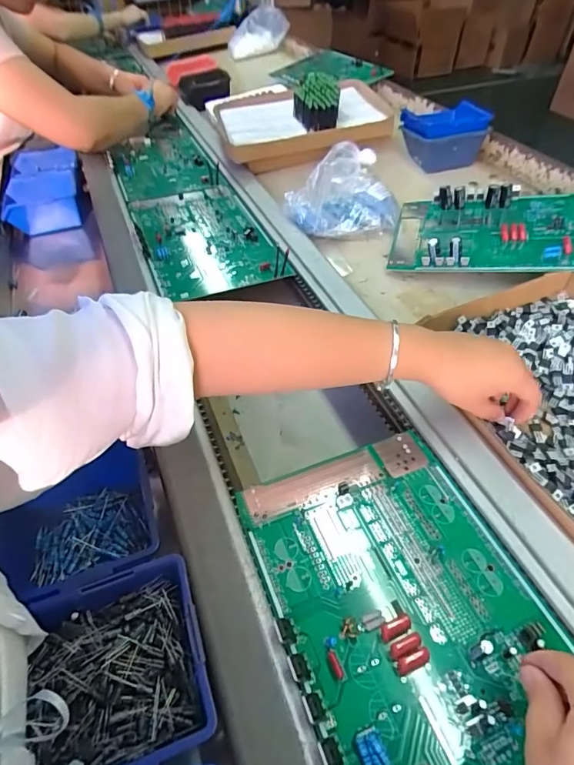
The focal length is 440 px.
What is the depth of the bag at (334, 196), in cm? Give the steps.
Opposite edges: (283, 207), (398, 207)
Real size: about 17.6 cm
Size in the image = 398 - 283 = 115 px
Distance = focal length * real size / size in the image = 440 * 17.6 / 115 = 67.3 cm
